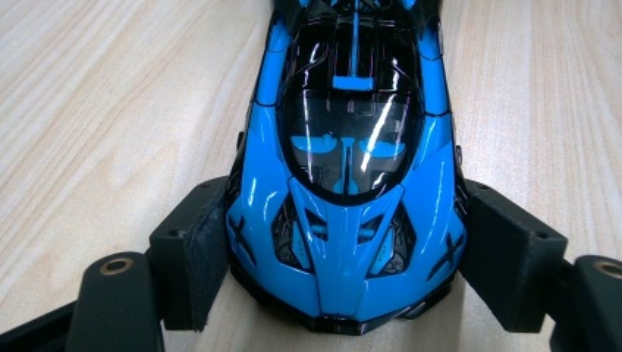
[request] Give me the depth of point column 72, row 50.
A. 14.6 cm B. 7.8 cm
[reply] A. 14.6 cm
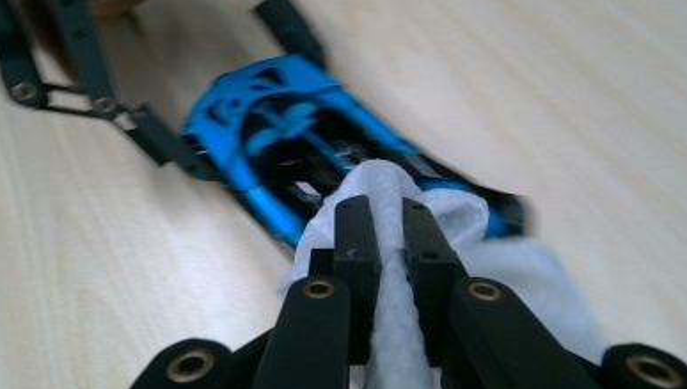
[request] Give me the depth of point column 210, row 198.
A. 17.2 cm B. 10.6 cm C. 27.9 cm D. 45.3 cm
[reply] A. 17.2 cm
